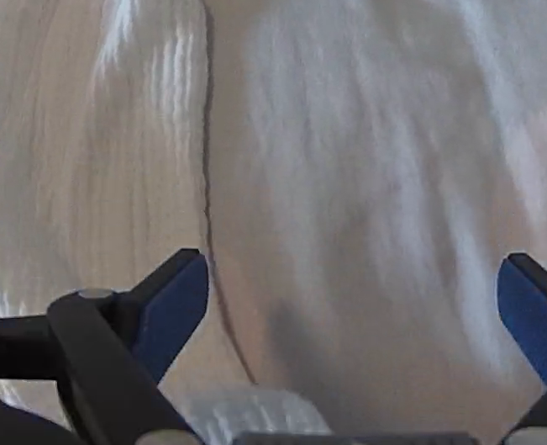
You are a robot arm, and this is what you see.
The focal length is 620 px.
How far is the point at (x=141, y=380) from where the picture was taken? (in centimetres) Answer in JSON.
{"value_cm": 7.5}
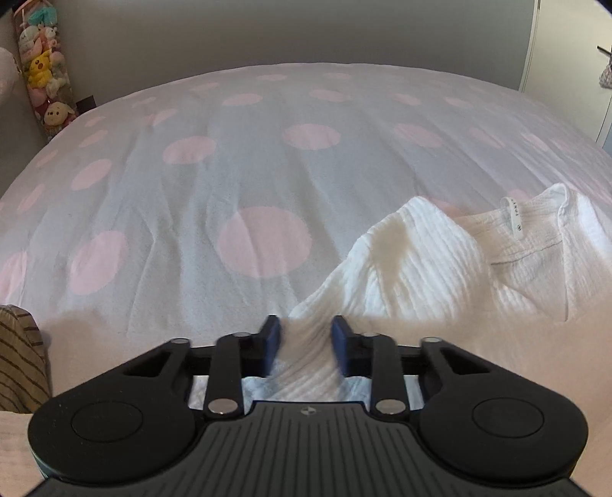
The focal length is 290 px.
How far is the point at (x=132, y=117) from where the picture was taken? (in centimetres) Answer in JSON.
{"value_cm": 42.2}
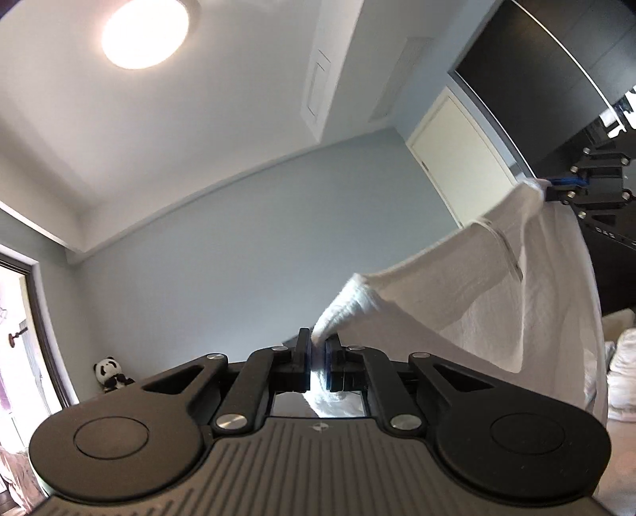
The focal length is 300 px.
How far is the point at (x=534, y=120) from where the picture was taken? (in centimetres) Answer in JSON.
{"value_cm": 133.6}
